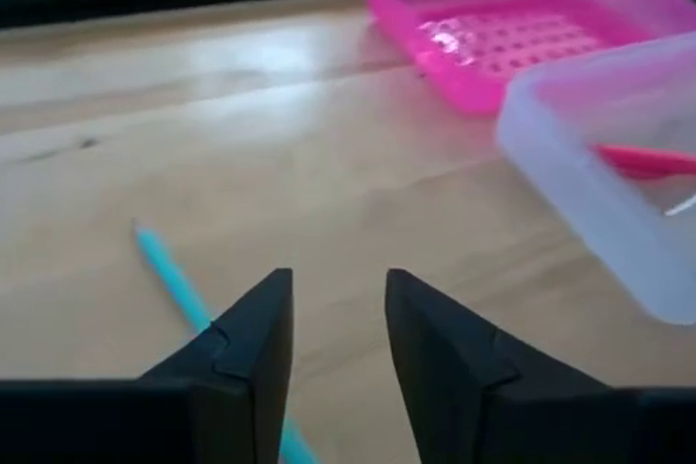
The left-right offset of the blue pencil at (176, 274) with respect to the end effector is 2.4 in to the left.
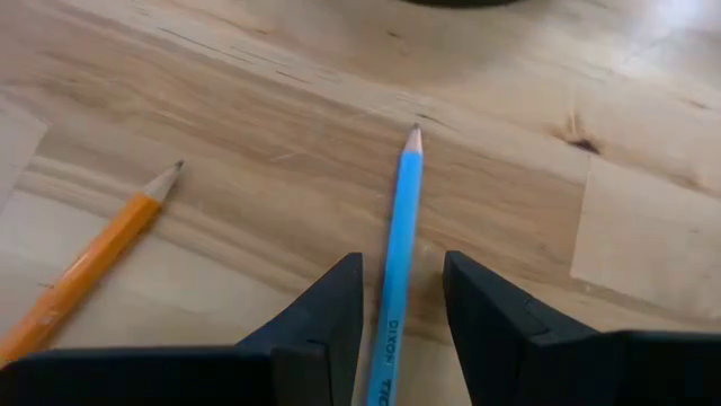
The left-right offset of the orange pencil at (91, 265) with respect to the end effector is 3.5 in to the left.
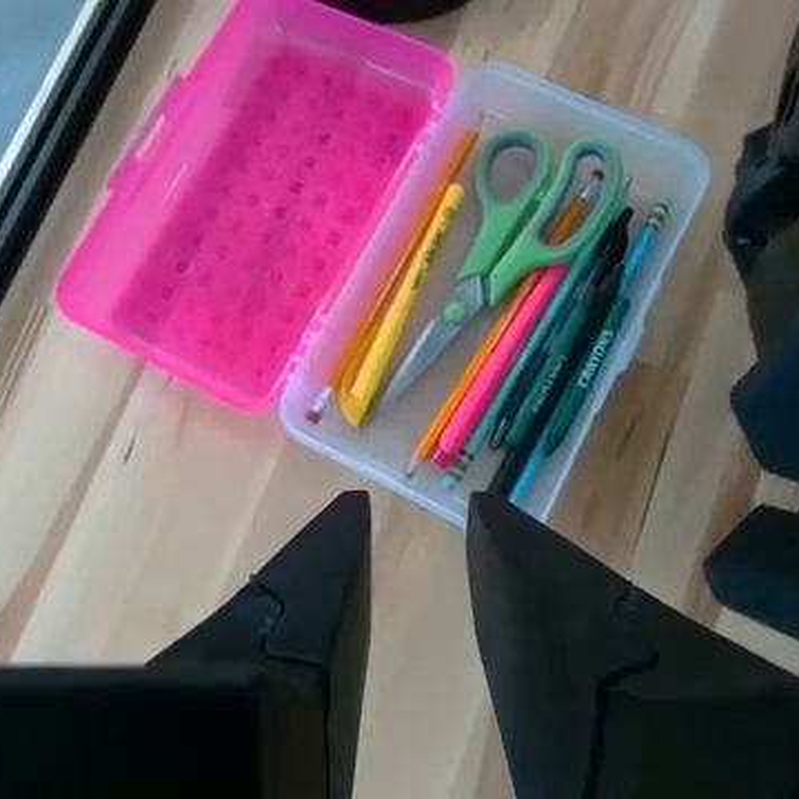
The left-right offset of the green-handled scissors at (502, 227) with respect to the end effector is 2.4 in to the right.
